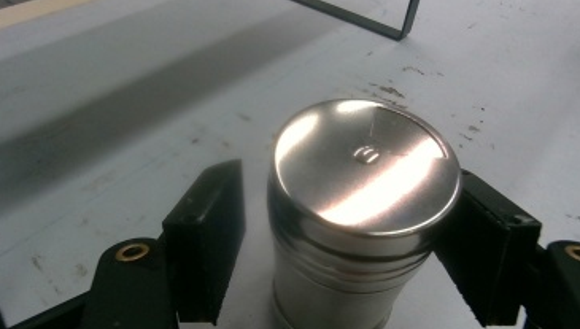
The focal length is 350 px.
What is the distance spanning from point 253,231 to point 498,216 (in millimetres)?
102

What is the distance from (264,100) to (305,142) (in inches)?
5.70

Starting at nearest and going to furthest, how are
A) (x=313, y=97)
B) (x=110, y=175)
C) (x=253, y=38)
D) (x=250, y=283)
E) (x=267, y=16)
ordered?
(x=250, y=283) < (x=110, y=175) < (x=313, y=97) < (x=253, y=38) < (x=267, y=16)

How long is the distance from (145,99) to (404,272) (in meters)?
0.197

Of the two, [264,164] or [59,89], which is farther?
[59,89]

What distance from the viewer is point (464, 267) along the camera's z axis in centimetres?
8.0

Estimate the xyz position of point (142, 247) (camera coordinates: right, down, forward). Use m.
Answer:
(-0.030, 0.017, 0.070)

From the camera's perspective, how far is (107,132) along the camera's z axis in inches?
7.61

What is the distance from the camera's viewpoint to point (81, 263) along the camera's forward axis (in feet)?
0.461

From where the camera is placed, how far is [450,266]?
86 mm

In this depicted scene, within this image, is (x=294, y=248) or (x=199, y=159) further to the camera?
(x=199, y=159)

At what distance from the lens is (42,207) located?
0.159 metres

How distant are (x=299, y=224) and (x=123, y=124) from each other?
167 millimetres

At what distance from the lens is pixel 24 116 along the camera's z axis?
0.201 meters

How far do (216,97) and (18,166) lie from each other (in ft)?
0.354

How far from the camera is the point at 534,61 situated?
0.251 m

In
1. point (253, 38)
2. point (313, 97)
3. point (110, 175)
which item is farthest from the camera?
point (253, 38)

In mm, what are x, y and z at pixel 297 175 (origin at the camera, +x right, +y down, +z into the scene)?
(2, 2, 68)

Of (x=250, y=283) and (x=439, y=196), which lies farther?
(x=250, y=283)

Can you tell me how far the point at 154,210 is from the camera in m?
0.158

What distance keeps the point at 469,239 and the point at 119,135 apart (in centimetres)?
17.9

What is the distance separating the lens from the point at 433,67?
242mm

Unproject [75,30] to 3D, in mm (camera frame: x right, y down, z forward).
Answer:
(-163, -102, 270)
